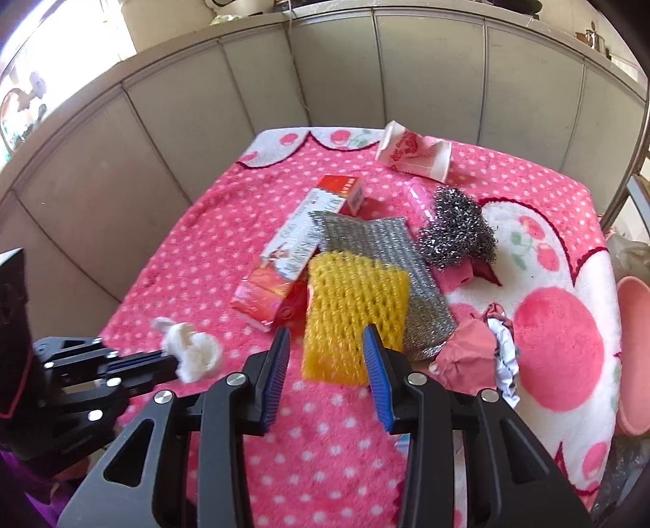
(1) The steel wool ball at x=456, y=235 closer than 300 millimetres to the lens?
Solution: yes
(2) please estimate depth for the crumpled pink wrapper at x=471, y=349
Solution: ~99 millimetres
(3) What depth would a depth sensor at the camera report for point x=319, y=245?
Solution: ~194 millimetres
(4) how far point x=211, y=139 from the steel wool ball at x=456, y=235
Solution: ~771 millimetres
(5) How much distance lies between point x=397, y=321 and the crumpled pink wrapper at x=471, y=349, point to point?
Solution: ~48 millimetres
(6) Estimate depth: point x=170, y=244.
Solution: ~259 millimetres
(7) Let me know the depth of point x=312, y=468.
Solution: ~119 millimetres
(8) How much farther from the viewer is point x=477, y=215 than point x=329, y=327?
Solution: ~24 millimetres
